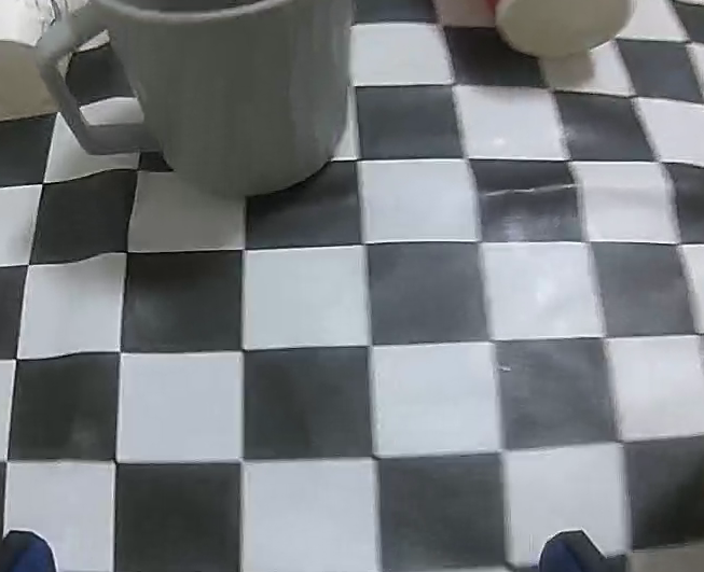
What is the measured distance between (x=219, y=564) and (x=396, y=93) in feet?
0.79

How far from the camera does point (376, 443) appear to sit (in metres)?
0.26

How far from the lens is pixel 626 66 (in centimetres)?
34.7

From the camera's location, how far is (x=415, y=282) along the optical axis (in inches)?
11.42

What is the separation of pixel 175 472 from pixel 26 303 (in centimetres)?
11.0

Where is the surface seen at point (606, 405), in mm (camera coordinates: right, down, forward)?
(110, 49, 266)

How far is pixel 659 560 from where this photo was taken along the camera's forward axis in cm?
23.6

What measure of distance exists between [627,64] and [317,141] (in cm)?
20.0

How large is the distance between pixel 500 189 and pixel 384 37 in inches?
4.39

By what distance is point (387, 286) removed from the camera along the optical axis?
289 millimetres

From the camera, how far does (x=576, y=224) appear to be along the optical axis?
0.994ft

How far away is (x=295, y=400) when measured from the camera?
26.8 cm

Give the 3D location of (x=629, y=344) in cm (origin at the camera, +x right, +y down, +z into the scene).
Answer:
(12.4, 2.4, 27.7)

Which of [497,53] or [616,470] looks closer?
[616,470]

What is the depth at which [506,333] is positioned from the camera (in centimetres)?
28.0

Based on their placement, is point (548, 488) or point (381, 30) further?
point (381, 30)

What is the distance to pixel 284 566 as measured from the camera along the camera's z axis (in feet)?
0.79

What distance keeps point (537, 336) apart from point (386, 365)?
67 mm

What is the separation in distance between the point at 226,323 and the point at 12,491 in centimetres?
12.0

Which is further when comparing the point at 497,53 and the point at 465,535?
the point at 497,53

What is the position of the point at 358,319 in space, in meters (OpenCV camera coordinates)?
(0.003, 0.014, 0.282)
